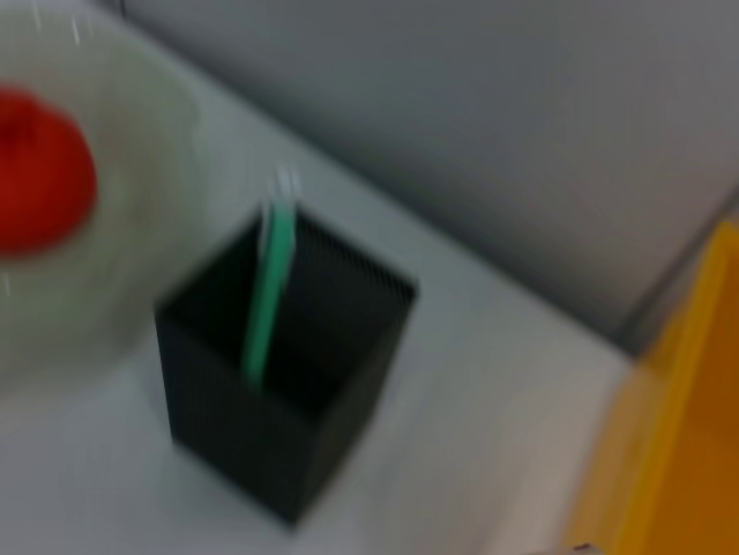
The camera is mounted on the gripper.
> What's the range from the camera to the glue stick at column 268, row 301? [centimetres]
about 28.7 centimetres
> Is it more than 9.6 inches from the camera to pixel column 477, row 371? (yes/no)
yes
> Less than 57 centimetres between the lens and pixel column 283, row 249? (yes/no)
yes
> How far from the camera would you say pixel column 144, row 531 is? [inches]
about 12.3 inches
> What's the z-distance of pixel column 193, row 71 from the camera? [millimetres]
about 488 millimetres
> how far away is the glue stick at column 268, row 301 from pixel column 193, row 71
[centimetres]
about 26.6 centimetres
